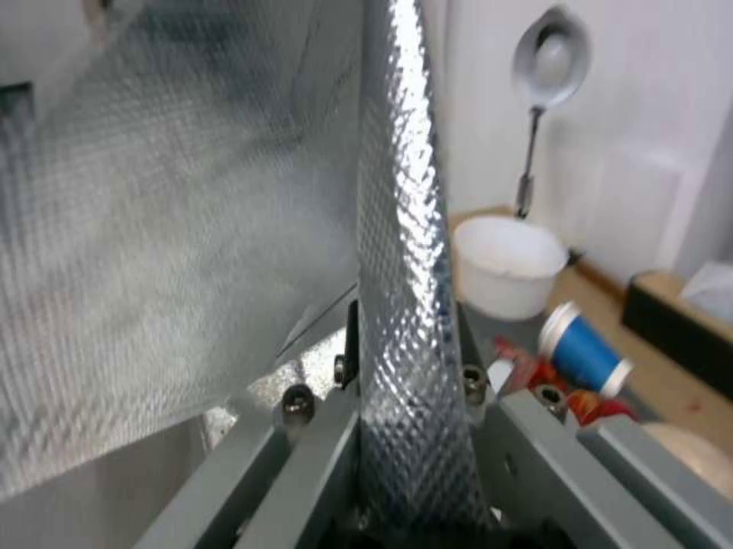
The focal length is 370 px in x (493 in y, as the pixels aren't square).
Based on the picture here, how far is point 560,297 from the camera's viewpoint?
80.5 cm

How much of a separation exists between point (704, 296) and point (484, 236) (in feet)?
1.312

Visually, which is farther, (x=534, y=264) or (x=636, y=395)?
(x=534, y=264)

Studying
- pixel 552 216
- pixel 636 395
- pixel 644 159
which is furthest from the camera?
pixel 552 216

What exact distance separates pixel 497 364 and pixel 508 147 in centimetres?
70.0

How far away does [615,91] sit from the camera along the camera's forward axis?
80.2 centimetres

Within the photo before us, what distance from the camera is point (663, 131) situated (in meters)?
0.724

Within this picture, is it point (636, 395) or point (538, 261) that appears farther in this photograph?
point (538, 261)

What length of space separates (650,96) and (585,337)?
0.436 meters

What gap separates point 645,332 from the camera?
696 mm

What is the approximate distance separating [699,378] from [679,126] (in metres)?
0.354

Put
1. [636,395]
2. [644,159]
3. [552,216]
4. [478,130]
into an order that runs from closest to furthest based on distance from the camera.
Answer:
[636,395] < [644,159] < [552,216] < [478,130]

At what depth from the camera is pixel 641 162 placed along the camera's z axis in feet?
2.394

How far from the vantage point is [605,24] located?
80.0 cm

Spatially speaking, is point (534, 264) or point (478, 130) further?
point (478, 130)

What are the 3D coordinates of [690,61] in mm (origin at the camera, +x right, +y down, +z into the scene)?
(586, -291, 669)

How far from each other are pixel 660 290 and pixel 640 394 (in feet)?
0.581

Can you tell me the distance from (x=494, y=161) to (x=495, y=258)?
1.405ft

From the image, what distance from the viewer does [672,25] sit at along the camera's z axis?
2.257ft

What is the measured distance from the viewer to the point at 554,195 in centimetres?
99.4

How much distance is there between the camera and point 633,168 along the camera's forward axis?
2.431ft

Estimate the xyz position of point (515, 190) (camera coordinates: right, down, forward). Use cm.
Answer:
(45.0, -19.3, 113.5)

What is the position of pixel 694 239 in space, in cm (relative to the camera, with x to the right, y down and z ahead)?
(64.6, -5.2, 72.8)
